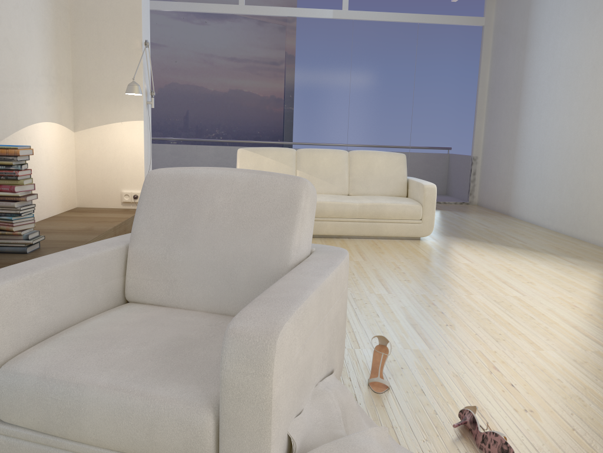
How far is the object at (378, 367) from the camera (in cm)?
216.1
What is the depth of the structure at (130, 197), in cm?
553.7
